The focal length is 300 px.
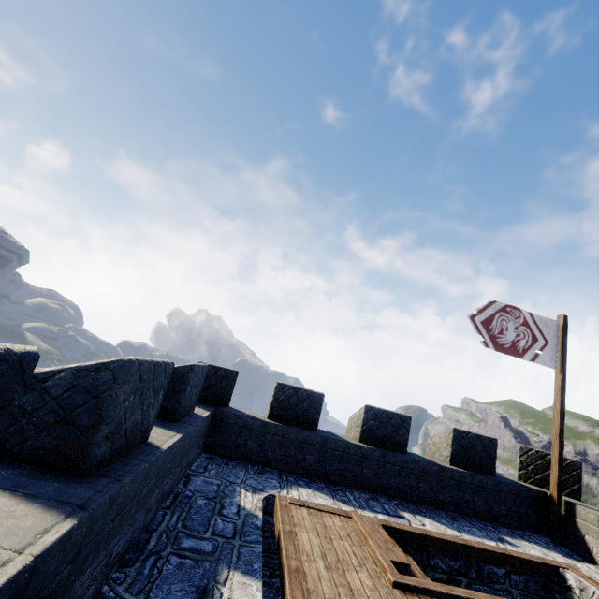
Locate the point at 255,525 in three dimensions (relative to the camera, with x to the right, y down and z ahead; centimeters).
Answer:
(-65, 336, 445)

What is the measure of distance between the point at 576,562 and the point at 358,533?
5310mm

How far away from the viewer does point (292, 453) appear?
7383mm

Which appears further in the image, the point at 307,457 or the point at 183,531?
the point at 307,457

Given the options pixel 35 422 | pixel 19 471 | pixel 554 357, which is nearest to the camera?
pixel 19 471

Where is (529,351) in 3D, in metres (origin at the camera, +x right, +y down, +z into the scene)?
(6.30, 1.42, 8.21)

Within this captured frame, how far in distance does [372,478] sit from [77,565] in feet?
22.7

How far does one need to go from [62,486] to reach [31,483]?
0.19m

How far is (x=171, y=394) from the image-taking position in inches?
196

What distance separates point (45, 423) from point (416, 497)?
8118 millimetres

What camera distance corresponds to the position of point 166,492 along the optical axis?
428 cm

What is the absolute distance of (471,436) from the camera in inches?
326

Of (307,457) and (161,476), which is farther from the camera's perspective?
(307,457)

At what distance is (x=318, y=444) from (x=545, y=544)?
569 cm

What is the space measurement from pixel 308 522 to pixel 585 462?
103 metres

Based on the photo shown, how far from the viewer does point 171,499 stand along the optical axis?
457 centimetres

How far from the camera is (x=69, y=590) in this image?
6.55ft

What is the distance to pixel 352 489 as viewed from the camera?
7270 millimetres

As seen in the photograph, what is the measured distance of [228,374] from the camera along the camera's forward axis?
8047 millimetres

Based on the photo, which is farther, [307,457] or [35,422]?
[307,457]

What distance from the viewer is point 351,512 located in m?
5.71

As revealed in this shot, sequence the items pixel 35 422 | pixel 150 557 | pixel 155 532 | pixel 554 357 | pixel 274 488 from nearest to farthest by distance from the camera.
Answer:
pixel 35 422, pixel 150 557, pixel 155 532, pixel 274 488, pixel 554 357

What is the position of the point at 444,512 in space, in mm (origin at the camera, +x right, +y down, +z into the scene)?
(3570, 5257, 7395)
